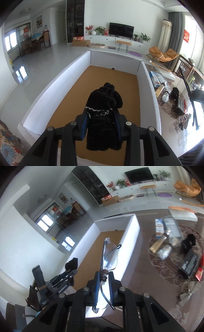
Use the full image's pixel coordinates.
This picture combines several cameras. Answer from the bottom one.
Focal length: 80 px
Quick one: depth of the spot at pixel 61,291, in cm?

About 18.8 centimetres.

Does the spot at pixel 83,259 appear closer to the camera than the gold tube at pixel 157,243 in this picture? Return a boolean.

false

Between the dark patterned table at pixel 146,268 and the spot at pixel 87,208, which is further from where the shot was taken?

The spot at pixel 87,208 is further away.

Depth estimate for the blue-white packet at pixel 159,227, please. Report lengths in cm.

It's roughly 29.8 centimetres from the lens.

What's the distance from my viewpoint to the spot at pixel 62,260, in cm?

I'd say 205.9 centimetres.

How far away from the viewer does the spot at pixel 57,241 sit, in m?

The camera is 3.369 metres from the spot at pixel 57,241.

